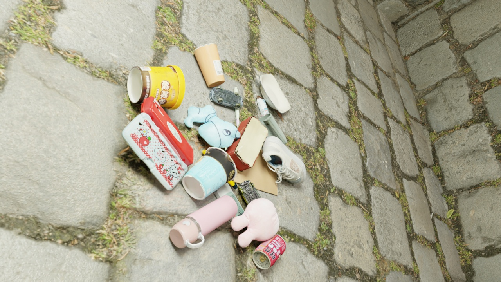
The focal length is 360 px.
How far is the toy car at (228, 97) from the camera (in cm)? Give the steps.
Edge pixels: (209, 93), (243, 102)
Real size: about 11.3 cm
Size in pixels = sqrt((243 - 209)^2 + (102 - 93)^2) = 35 px
Distance = focal length * real size / size in pixels = 360 * 11.3 / 35 = 116.2 cm
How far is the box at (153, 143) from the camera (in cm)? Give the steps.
Edge pixels: (136, 116), (183, 175)
Real size: about 18.6 cm
Size in pixels = sqrt((183 - 136)^2 + (175 - 116)^2) = 75 px
Distance = focal length * real size / size in pixels = 360 * 18.6 / 75 = 89.3 cm
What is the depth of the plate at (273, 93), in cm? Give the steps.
Edge pixels: (261, 75), (283, 113)
Real size: about 16.7 cm
Size in pixels = sqrt((283 - 261)^2 + (113 - 75)^2) = 44 px
Distance = focal length * real size / size in pixels = 360 * 16.7 / 44 = 136.6 cm
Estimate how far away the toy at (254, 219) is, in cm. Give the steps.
Edge pixels: (232, 227), (276, 209)
Real size: about 13.7 cm
Size in pixels = sqrt((276 - 232)^2 + (227 - 209)^2) = 48 px
Distance = focal length * real size / size in pixels = 360 * 13.7 / 48 = 102.8 cm
